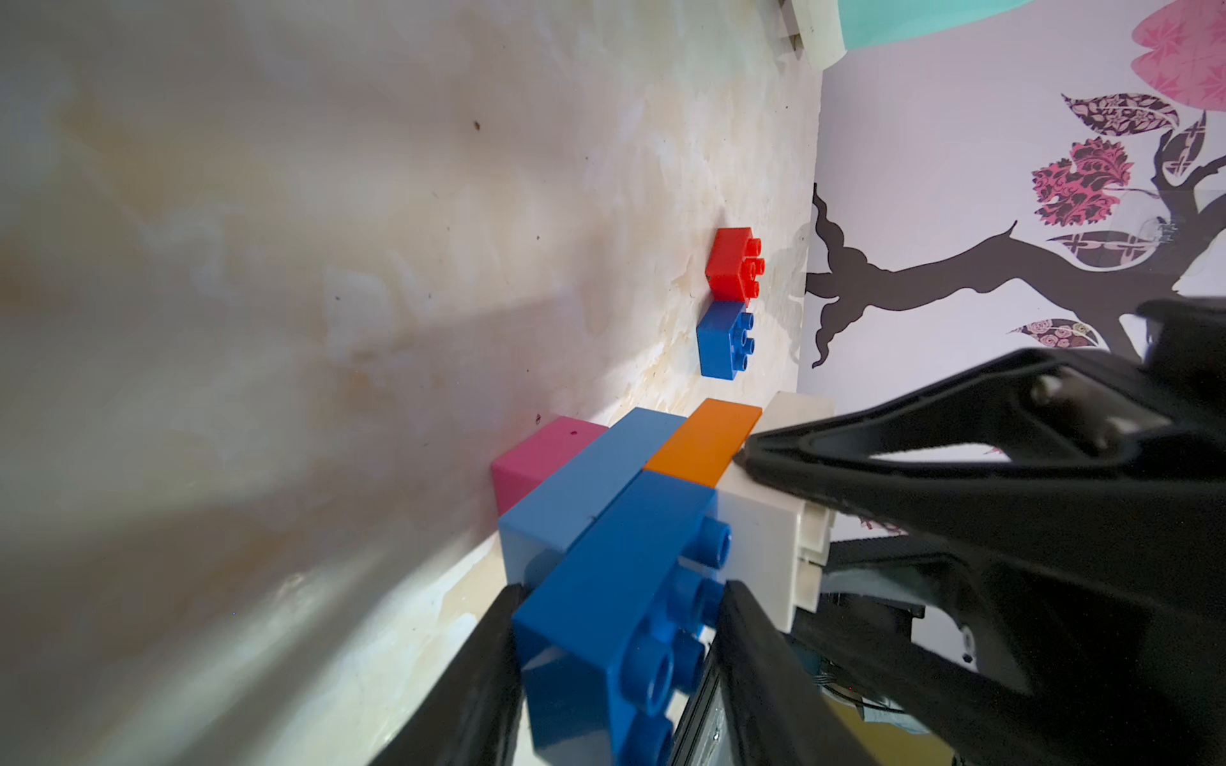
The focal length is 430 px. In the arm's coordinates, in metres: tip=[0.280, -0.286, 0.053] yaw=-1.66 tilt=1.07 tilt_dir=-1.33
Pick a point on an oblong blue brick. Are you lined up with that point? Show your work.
Oblong blue brick: pixel (616, 563)
Where the gripper would land, going straight down: (484, 553)
Error right in the picture ≈ -0.010 m, after correcting for the viewing angle (in raw pixels, the point is right of the landing spot)
Error up in the picture ≈ 0.017 m, after correcting for the viewing angle (in raw pixels, the point is below the landing spot)
Picture right, in the arm's axes = (cos(yaw), sin(yaw)) = (cos(-1.66), sin(-1.66)) = (-0.089, -0.996)
Picture up, in the arm's axes = (-sin(yaw), cos(yaw)) = (0.996, -0.089)
Move = error right × picture right + error up × picture up = -0.010 × (-0.089, -0.996) + 0.017 × (0.996, -0.089) = (0.018, 0.008) m
Target = tip + move = (0.280, -0.286) + (0.018, 0.008) = (0.298, -0.278) m
Distance to move = √(0.018² + 0.008²) = 0.01970 m
Lined up (within 0.02 m)? 0.01970 < 0.02, so yes
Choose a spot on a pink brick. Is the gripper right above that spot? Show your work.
Pink brick: pixel (541, 450)
Where the gripper would land, going straight down: (484, 553)
Error right in the picture ≈ 0.015 m
Error up in the picture ≈ 0.023 m
Picture right, in the arm's axes = (cos(yaw), sin(yaw)) = (cos(-1.66), sin(-1.66)) = (-0.089, -0.996)
Picture up, in the arm's axes = (-sin(yaw), cos(yaw)) = (0.996, -0.089)
Move = error right × picture right + error up × picture up = 0.015 × (-0.089, -0.996) + 0.023 × (0.996, -0.089) = (0.022, -0.017) m
Target = tip + move = (0.280, -0.286) + (0.022, -0.017) = (0.302, -0.303) m
Distance to move = √(0.022² + (-0.017)²) = 0.028 m
Lined up (within 0.02 m)? 0.028 ≥ 0.02, so no
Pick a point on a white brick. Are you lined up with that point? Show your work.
White brick: pixel (764, 530)
Where the gripper would land, going straight down: (484, 553)
Error right in the picture ≈ 0.023 m
Error up in the picture ≈ 0.014 m
Picture right, in the arm's axes = (cos(yaw), sin(yaw)) = (cos(-1.66), sin(-1.66)) = (-0.089, -0.996)
Picture up, in the arm's axes = (-sin(yaw), cos(yaw)) = (0.996, -0.089)
Move = error right × picture right + error up × picture up = 0.023 × (-0.089, -0.996) + 0.014 × (0.996, -0.089) = (0.012, -0.024) m
Target = tip + move = (0.280, -0.286) + (0.012, -0.024) = (0.292, -0.310) m
Distance to move = √(0.012² + (-0.024)²) = 0.027 m
Lined up (within 0.02 m)? 0.027 ≥ 0.02, so no
